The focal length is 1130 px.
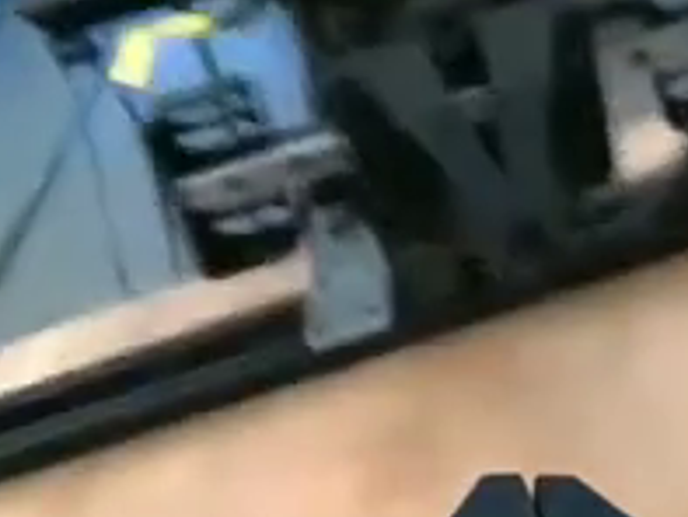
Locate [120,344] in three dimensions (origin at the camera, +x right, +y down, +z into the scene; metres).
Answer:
(-0.151, 0.059, 0.783)

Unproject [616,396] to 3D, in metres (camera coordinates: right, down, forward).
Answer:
(0.137, 0.069, 0.555)

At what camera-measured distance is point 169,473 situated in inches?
25.67

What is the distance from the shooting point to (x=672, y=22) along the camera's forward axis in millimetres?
320

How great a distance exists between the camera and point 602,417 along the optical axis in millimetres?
546

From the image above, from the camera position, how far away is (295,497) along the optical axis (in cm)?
58.7

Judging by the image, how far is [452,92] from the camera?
314mm

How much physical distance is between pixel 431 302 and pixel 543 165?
380mm

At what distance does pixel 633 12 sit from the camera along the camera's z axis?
320 mm

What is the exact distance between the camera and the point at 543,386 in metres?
0.584

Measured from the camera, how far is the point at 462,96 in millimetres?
310

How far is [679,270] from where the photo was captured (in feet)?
2.057

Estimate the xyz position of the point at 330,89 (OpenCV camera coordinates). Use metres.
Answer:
(-0.003, -0.047, 0.317)

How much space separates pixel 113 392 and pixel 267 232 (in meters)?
0.412
